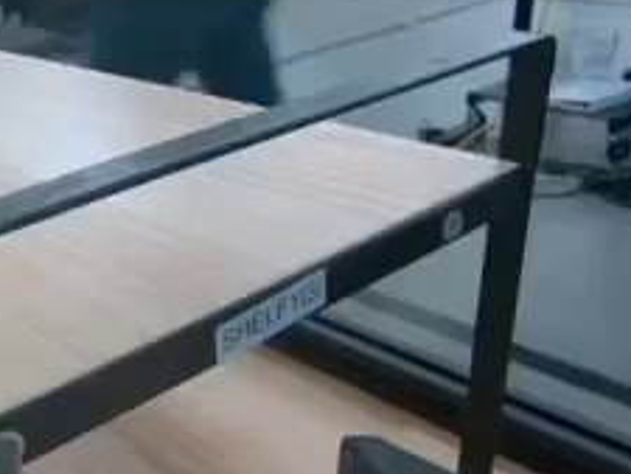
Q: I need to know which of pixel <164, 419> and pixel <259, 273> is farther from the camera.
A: pixel <164, 419>
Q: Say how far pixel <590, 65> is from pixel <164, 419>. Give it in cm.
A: 358.0 centimeters
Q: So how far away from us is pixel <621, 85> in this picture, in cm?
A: 348.9 centimeters
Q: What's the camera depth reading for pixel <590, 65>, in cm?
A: 374.4 centimeters
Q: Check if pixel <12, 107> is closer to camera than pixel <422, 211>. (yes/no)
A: no
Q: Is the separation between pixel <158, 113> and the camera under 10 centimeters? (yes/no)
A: no
